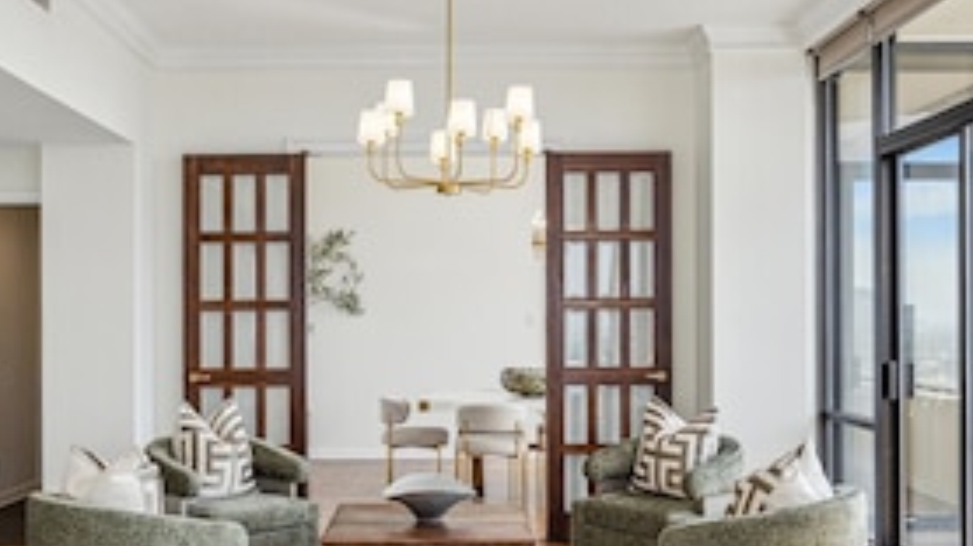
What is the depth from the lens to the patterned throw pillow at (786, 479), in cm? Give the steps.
Edges: (726, 512), (824, 468)
Physical span across the view ≈ 37.4 cm
Span in pixels = √((824 - 726)² + (512 - 468)²) = 107 px
Focal length ≈ 1230 px
Depth = focal length · physical span / span in pixels = 1230 · 37.4 / 107 = 429.9 cm
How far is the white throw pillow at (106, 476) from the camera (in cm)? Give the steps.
Edges: (61, 484), (163, 487)
Physical span across the view ≈ 35.3 cm
Span in pixels = √((163 - 61)² + (487 - 484)²) = 102 px
Depth = focal length · physical span / span in pixels = 1230 · 35.3 / 102 = 425.7 cm
